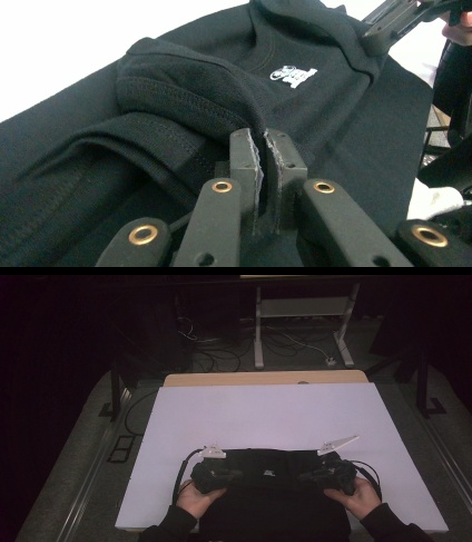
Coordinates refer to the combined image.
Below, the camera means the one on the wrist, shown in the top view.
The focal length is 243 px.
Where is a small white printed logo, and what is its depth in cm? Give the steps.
Location: (293, 74)
Edges: (271, 74), (308, 78)
Apparent size = sqrt((308 - 271)**2 + (78 - 74)**2) = 37 px
True size ~ 2.7 cm
Distance = focal length * true size / apparent size = 243 * 2.7 / 37 = 17.7 cm
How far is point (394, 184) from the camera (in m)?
0.192
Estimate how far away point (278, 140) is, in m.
0.096
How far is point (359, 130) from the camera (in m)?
0.208
